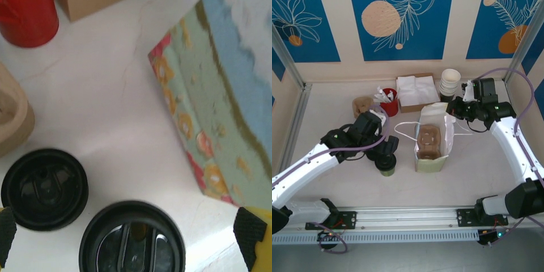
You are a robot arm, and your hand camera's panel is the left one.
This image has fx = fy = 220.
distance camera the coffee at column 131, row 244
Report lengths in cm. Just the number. 17.9
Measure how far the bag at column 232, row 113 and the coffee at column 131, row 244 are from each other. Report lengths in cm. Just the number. 13.8
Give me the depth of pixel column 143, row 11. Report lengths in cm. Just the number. 37.6
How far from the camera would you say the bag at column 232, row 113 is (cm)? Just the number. 19.6
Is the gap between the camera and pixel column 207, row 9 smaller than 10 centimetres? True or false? False
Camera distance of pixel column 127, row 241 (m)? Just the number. 0.178
